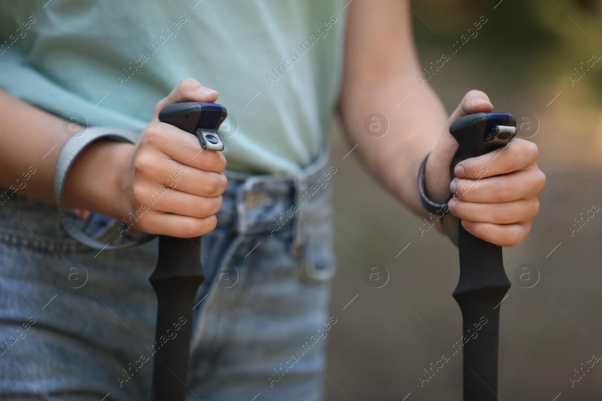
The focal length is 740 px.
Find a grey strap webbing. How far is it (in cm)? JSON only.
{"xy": [65, 166], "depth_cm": 49.5}
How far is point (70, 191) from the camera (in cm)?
51.6
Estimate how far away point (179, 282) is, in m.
0.483
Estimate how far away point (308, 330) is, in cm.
66.3
